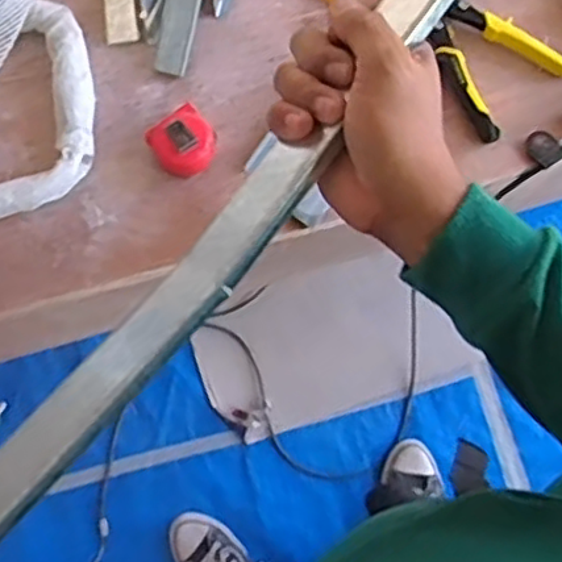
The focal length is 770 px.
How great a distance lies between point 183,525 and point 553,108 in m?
0.925

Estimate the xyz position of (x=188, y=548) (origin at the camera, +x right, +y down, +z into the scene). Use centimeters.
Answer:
(-15.8, 44.1, 135.9)

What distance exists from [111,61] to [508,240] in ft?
1.835

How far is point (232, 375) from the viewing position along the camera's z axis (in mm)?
1425

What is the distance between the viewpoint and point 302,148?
0.426 metres

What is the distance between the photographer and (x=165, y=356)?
0.405 meters

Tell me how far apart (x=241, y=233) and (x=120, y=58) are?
484 millimetres

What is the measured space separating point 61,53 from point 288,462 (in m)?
0.872

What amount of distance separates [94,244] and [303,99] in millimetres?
417

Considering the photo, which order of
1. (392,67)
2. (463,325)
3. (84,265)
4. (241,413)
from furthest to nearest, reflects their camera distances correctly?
1. (241,413)
2. (84,265)
3. (463,325)
4. (392,67)

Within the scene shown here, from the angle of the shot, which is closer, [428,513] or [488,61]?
[428,513]

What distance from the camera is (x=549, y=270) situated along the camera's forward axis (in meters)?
0.403

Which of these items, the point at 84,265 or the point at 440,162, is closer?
the point at 440,162

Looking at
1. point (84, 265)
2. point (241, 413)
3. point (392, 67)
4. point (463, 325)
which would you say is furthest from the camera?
point (241, 413)

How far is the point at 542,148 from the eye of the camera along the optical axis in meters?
0.794

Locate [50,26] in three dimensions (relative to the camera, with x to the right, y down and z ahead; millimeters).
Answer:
(-252, -276, 796)

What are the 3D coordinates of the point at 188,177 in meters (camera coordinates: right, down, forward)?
(-0.096, -0.109, 0.790)

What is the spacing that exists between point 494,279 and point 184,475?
109.4 centimetres

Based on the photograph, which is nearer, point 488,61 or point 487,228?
point 487,228

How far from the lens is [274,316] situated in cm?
144.2

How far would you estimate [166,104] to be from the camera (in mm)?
819

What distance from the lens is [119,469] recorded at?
140.4 centimetres

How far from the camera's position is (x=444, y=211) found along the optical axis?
406 millimetres
